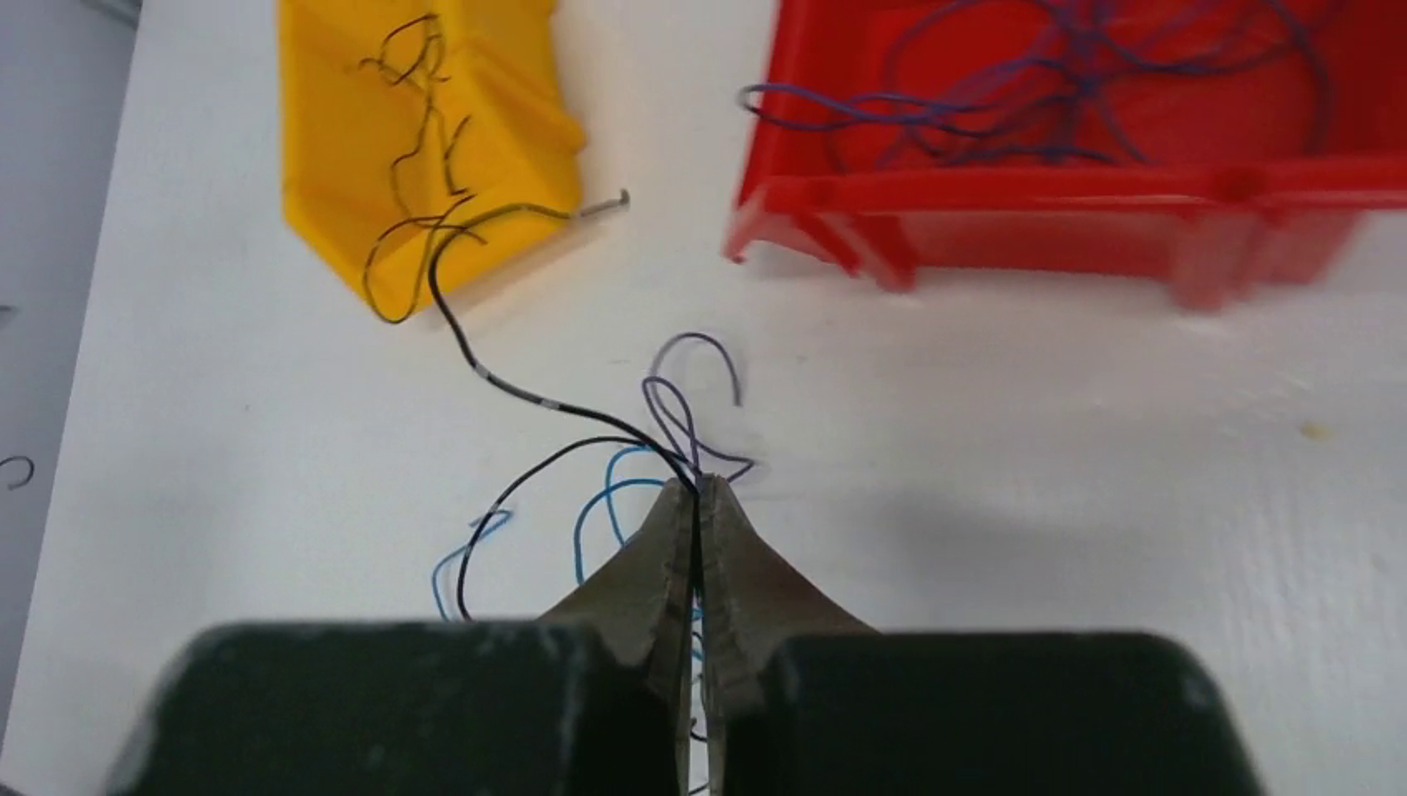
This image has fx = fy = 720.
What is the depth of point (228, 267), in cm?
50.7
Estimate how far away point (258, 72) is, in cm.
53.6
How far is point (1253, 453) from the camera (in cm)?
19.5
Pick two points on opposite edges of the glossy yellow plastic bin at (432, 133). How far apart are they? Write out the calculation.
True size ~ 13.4 cm
Edges: (284, 160), (574, 160)
Size in the image = 574 - 284 = 290 px
